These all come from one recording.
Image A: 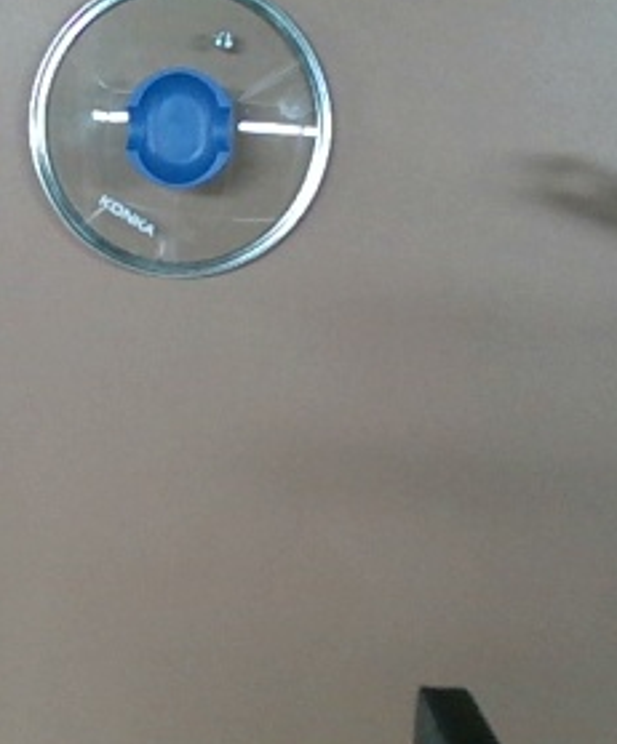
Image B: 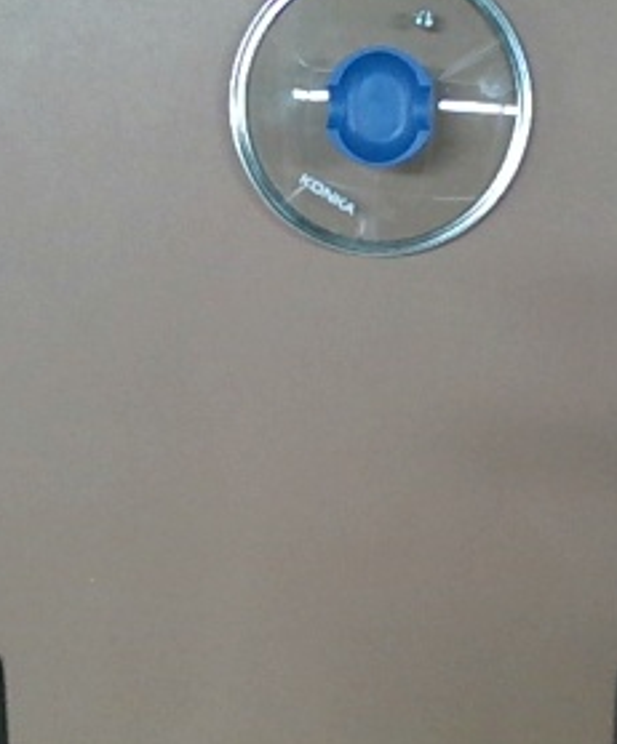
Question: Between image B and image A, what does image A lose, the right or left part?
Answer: left

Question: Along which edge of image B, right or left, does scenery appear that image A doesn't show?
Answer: left

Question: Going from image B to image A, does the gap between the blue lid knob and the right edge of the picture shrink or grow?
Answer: grow

